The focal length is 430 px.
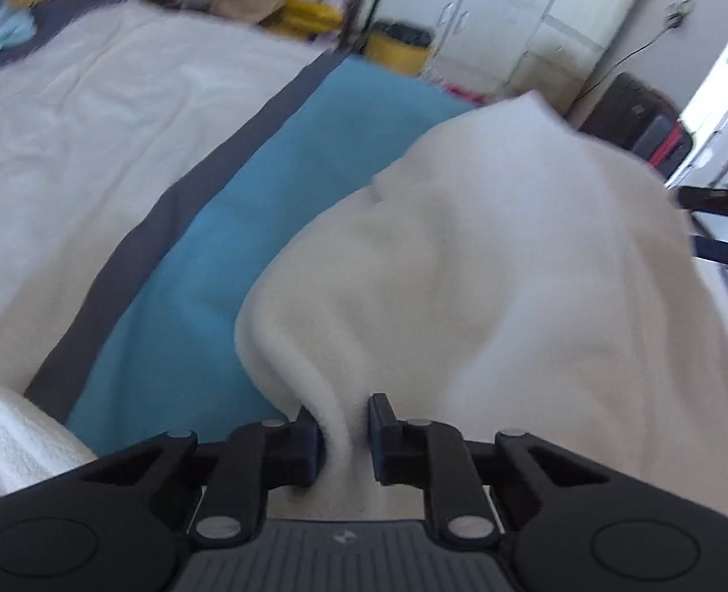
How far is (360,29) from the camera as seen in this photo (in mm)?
1400

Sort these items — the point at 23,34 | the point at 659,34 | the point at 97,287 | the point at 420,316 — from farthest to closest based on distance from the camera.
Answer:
the point at 659,34 > the point at 23,34 > the point at 97,287 > the point at 420,316

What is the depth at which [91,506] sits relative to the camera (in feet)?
0.18

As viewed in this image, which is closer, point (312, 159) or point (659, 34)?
point (312, 159)

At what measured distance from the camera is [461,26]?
1.46 meters

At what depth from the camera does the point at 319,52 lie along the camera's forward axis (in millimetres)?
473

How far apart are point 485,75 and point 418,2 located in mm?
435

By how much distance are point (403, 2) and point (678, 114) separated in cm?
107.7

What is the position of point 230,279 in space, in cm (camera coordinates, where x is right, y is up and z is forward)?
(-7.3, 0.9, 22.9)

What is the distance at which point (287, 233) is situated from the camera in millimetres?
265

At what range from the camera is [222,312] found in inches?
8.40

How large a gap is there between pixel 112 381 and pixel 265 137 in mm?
233

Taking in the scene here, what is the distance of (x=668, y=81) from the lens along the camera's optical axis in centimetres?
110.0

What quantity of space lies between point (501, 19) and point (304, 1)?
78.6 cm

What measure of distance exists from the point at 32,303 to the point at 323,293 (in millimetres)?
158

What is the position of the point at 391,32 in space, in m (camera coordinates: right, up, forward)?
(0.099, 0.866, 1.228)

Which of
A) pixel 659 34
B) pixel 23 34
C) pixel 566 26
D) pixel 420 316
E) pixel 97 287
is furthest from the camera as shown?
pixel 566 26

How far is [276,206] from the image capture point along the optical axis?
278 mm

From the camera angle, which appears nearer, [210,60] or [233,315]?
[233,315]

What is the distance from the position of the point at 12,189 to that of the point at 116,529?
0.920 ft

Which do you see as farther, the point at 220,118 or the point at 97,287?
the point at 220,118

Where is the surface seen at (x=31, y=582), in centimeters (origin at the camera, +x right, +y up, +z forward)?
(-4.5, -4.0, 3.6)

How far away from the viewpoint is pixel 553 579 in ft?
0.15
